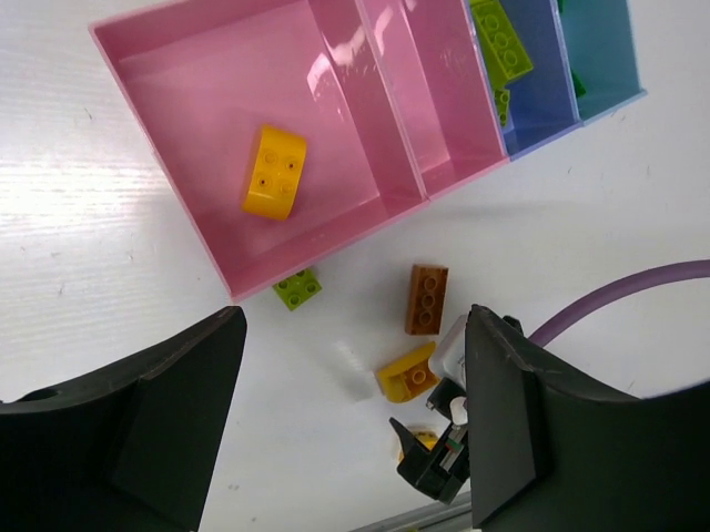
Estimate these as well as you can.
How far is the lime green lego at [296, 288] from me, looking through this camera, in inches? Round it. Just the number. 13
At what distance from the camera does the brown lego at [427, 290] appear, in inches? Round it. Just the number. 16
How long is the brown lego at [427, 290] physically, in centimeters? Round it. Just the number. 6
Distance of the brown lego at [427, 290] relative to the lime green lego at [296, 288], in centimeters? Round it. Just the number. 12
